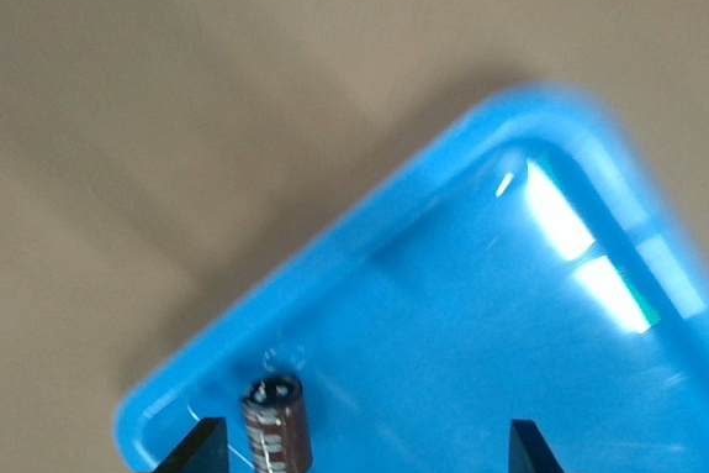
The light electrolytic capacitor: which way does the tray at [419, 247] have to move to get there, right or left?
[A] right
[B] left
[B]
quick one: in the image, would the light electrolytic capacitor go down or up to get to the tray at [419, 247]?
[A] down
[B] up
[B]
